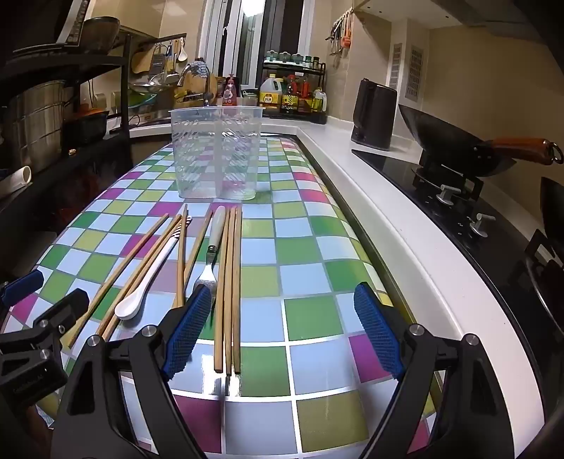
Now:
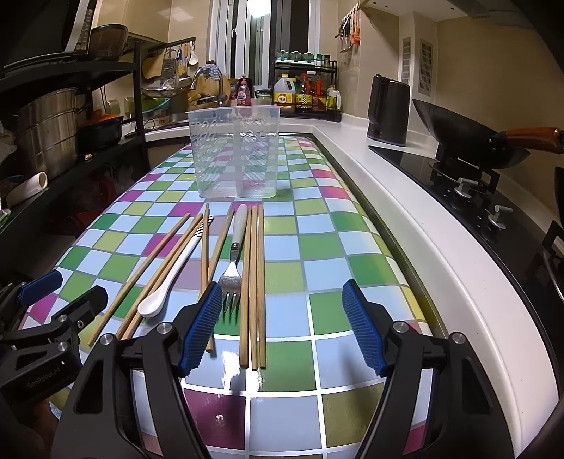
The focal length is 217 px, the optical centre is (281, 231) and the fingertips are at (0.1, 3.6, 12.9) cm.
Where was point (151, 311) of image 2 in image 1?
[127, 313]
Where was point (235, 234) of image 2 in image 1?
[213, 236]
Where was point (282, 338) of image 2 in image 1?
[256, 343]
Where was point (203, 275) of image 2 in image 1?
[179, 278]
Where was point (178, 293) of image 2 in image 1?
[154, 296]
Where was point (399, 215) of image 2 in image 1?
[378, 221]
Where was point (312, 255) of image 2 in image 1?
[289, 260]
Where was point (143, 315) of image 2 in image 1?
[120, 317]
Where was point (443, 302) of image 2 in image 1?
[420, 309]
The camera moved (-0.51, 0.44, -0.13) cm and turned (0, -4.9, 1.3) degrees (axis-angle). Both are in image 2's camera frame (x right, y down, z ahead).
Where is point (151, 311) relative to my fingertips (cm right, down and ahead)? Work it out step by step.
Match in image 1: (127, 313)
Lens distortion: too large to triangulate
Depth by eye ≈ 15.7 cm
Right of the camera ≈ -11.5 cm
Down from the camera ≈ 7.1 cm
Offset = (right, down, depth) - fingertips = (-11.5, 7.1, 15.7) - (0.1, 3.6, 12.9) = (-11.6, 3.5, 2.8) cm
If I closed now, would that point be between the fingertips? no
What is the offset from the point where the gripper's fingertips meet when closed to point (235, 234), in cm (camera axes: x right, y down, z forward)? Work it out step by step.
Match in image 1: (213, 236)
Lens distortion: small
Without the rotation = (213, 236) rotated by (0, 4.9, -1.3) degrees = (233, 237)
Disparity in y = 237 - 234 = 3 px, too small to triangulate
Depth by eye ≈ 26.4 cm
Right of the camera = (x - centre x) × depth / focal length = (235 - 281) × 26.4 / 217 = -5.6 cm
Down from the camera = (y - centre y) × depth / focal length = (234 - 231) × 26.4 / 217 = 0.4 cm
Offset = (right, down, depth) - fingertips = (-5.6, 0.4, 26.4) - (0.1, 3.6, 12.9) = (-5.7, -3.2, 13.5) cm
If I closed now, would that point be between the fingertips? no
